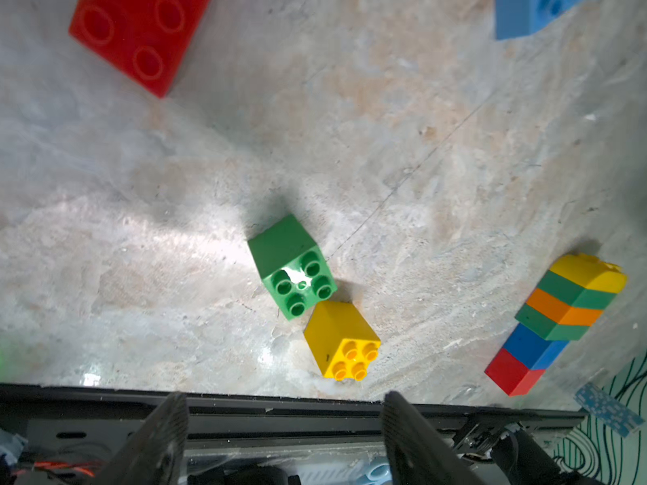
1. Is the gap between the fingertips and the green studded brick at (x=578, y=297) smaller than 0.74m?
Yes.
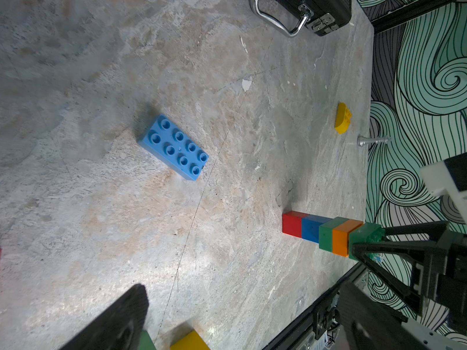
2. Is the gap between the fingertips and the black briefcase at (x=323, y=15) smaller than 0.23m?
No.
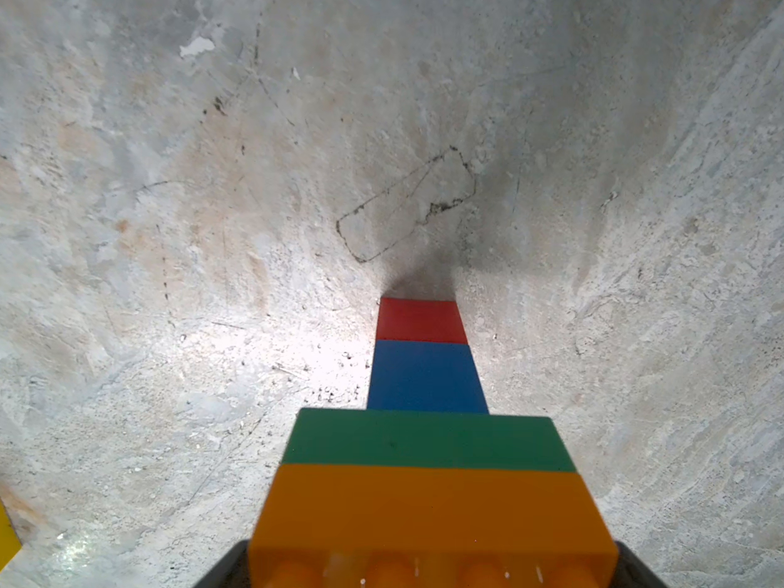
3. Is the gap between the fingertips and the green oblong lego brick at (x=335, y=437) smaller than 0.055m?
Yes.
